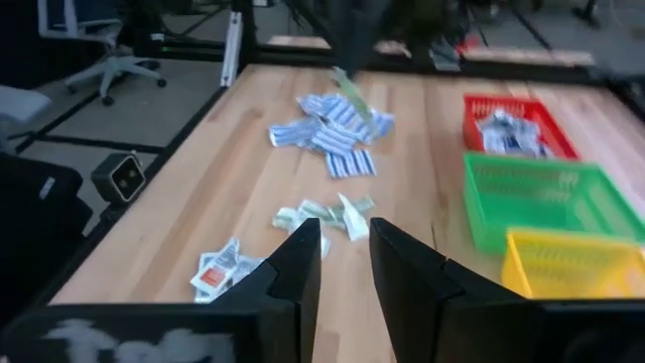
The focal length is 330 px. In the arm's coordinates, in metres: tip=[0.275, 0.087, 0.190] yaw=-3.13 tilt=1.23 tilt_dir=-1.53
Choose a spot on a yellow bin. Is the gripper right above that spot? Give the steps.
Yellow bin: at (565, 265)
Going straight down, the gripper lands: below the image
Gap right in the image ≈ 0.208 m
Gap up in the image ≈ 0.112 m
Image right, in the arm's axes = (cos(yaw), sin(yaw)) = (cos(-3.13), sin(-3.13)) = (-1.000, -0.012)
Image up, in the arm's axes = (-sin(yaw), cos(yaw)) = (0.012, -1.000)
Move = gap right × image right + gap up × image up = 0.208 × (-1.000, -0.012) + 0.112 × (0.012, -1.000) = (-0.207, -0.114) m
Target = tip + move = (0.275, 0.087) + (-0.207, -0.114) = (0.068, -0.027) m
Length of the move = √((-0.207)² + (-0.114)²) = 0.236 m
Lined up (within 0.02 m)? 0.236 ≥ 0.02, so no
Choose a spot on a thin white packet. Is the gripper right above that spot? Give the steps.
Thin white packet: at (355, 221)
Going straight down, the gripper lands: below the image
Gap right in the image ≈ 0.016 m
Gap up in the image ≈ 0.187 m
Image right, in the arm's axes = (cos(yaw), sin(yaw)) = (cos(-3.13), sin(-3.13)) = (-1.000, -0.012)
Image up, in the arm's axes = (-sin(yaw), cos(yaw)) = (0.012, -1.000)
Move = gap right × image right + gap up × image up = 0.016 × (-1.000, -0.012) + 0.187 × (0.012, -1.000) = (-0.014, -0.187) m
Target = tip + move = (0.275, 0.087) + (-0.014, -0.187) = (0.261, -0.100) m
Length of the move = √((-0.014)² + (-0.187)²) = 0.188 m
Lined up (within 0.02 m)? 0.188 ≥ 0.02, so no
